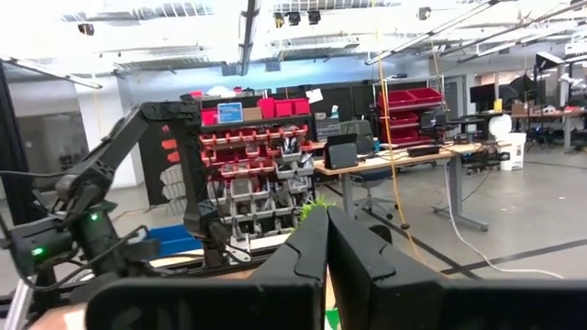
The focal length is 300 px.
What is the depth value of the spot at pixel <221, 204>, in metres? ~2.334 metres
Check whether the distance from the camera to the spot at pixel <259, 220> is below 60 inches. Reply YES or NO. NO
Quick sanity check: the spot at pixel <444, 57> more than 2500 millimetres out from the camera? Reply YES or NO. YES
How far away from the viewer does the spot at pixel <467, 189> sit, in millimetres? ~4023 millimetres
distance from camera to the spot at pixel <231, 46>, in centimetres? ~474.7 centimetres
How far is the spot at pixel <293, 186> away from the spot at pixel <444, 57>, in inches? ~187.4 inches
